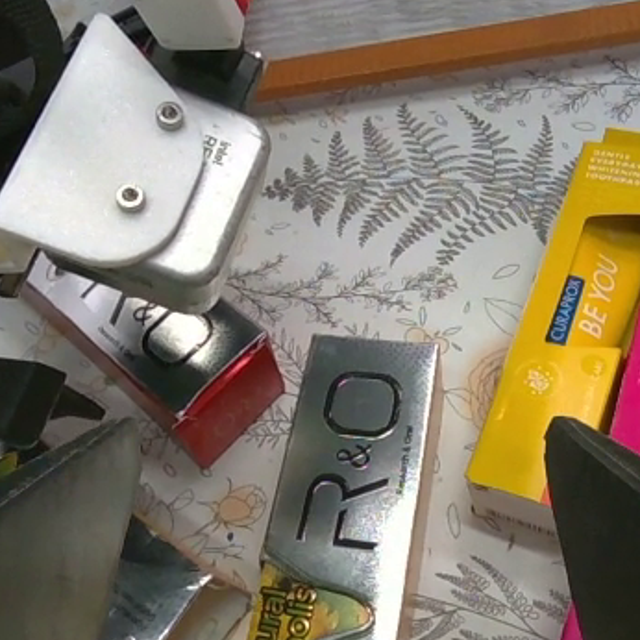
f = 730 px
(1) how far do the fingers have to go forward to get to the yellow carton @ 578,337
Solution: 0.089 m from the fingertips.
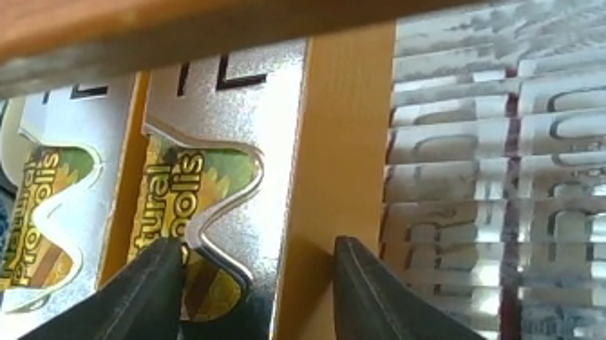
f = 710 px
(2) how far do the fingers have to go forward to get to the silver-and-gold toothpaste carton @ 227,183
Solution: 0.010 m from the fingertips.
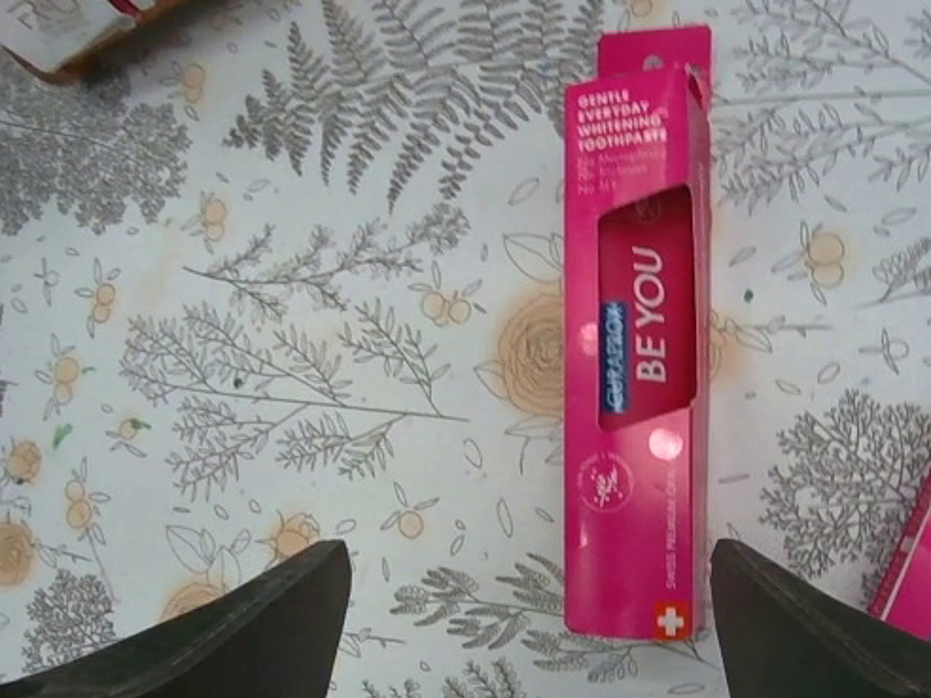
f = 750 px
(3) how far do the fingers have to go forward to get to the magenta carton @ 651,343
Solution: 0.071 m from the fingertips.
